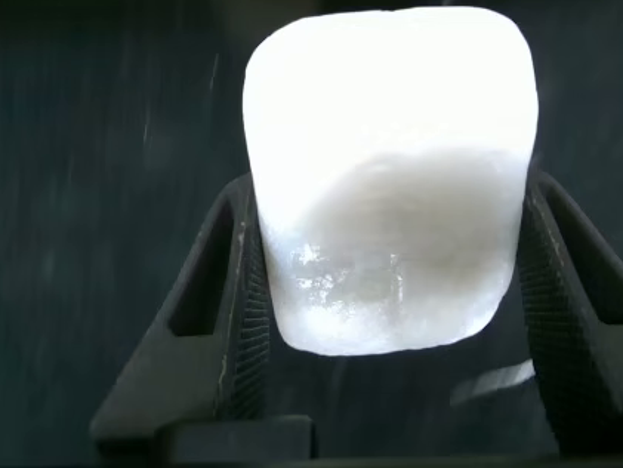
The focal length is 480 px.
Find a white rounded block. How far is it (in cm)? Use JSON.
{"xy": [389, 95], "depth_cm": 8.8}
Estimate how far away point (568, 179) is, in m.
0.251
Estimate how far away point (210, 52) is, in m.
0.199
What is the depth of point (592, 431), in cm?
7.1
